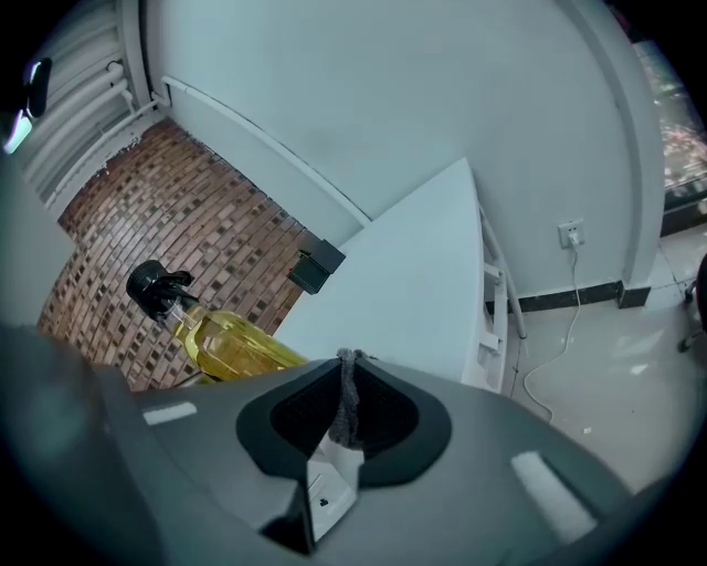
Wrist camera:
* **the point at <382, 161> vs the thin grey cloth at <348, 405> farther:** point at <382, 161>
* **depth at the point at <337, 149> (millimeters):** 460
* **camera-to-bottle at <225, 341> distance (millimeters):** 88
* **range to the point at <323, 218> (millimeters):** 776
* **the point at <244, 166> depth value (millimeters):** 705
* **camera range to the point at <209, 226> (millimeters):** 665
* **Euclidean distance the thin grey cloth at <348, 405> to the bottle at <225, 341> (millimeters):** 90
